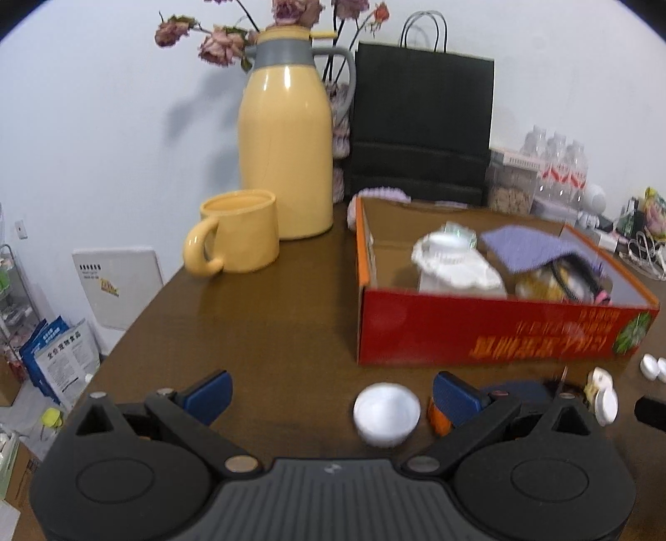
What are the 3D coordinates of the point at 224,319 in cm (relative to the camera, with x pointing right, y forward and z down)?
(-10.5, 28.4, 1.9)

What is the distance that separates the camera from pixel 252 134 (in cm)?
35.7

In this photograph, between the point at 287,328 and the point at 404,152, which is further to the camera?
the point at 404,152

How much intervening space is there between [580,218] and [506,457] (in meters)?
0.826

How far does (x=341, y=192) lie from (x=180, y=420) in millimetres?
557

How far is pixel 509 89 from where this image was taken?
48.3 cm

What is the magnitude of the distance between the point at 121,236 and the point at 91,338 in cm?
56.8

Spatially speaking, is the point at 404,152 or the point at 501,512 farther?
the point at 404,152

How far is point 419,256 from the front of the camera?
0.910 feet

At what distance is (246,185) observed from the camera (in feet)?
1.322

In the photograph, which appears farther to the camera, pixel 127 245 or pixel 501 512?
pixel 127 245

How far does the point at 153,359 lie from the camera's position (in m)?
0.235

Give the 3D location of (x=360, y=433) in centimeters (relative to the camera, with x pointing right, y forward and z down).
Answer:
(1.6, 17.9, 8.2)

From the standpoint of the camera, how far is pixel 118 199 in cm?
70.1

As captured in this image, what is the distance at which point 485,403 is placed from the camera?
9.3 cm

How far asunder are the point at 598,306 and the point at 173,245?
0.898 m

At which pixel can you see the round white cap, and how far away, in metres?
[387,415], 0.179 metres

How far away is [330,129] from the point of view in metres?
0.395
